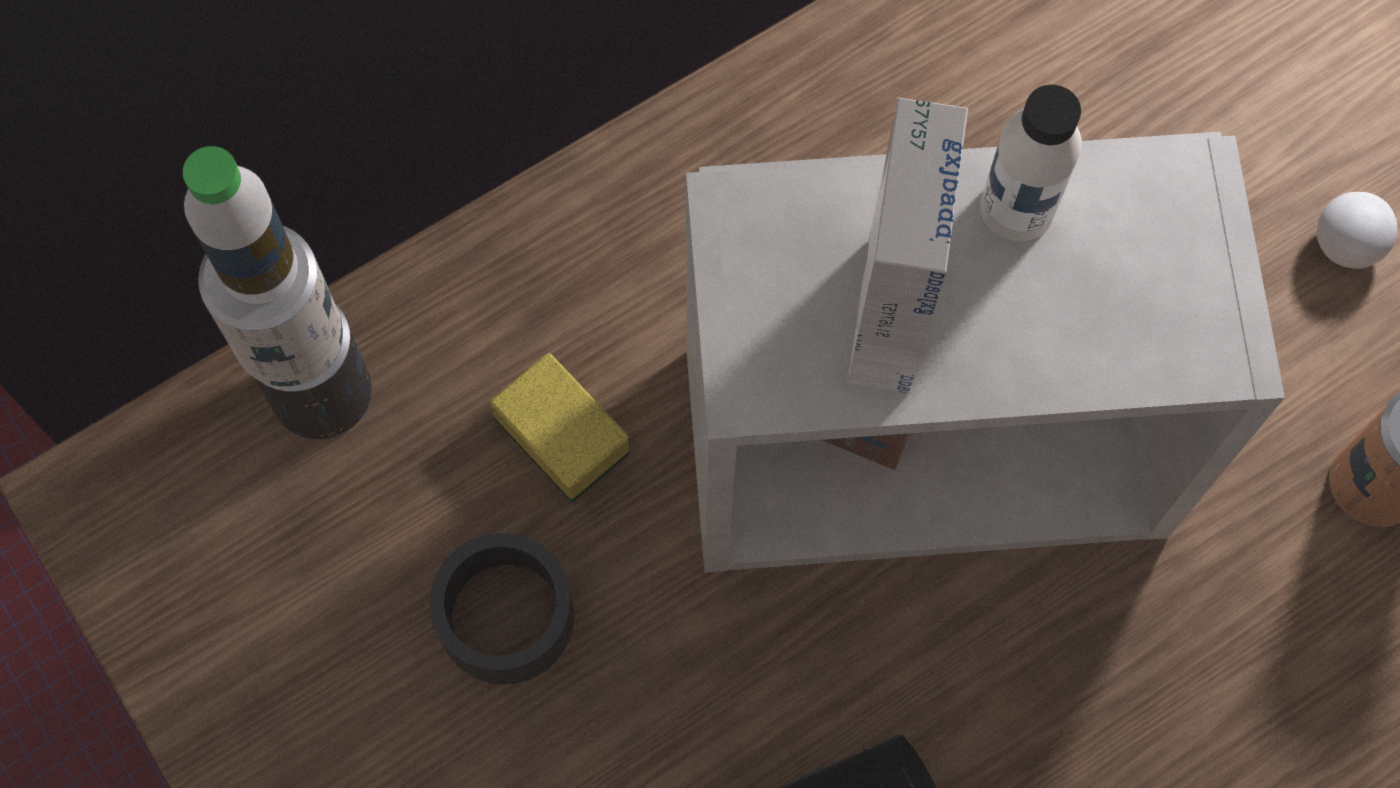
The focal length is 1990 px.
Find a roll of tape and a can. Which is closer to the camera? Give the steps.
Roll of tape: at (479, 561), depth ≈ 138.5 cm
Can: at (280, 325), depth ≈ 124.0 cm
Compare the depths: 124.0 < 138.5
Closer to the camera: can
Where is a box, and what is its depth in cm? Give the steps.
Location: (908, 243)
Opposite edges: (869, 240), (948, 252)
Apparent size = sqrt((948 - 869)^2 + (252 - 240)^2) = 80 px
Physical size ≈ 3.9 cm
Depth = focal length * physical size / apparent size = 1990 * 3.9 / 80 = 97.0 cm
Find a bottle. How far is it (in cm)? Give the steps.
Location: (238, 227)
Opposite edges: (200, 242), (272, 206)
Apparent size = sqrt((272 - 200)^2 + (242 - 206)^2) = 80 px
Physical size ≈ 4.7 cm
Depth = focal length * physical size / apparent size = 1990 * 4.7 / 80 = 116.9 cm
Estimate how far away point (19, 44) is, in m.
1.52
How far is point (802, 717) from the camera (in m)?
1.37
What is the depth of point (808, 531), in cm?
140.2
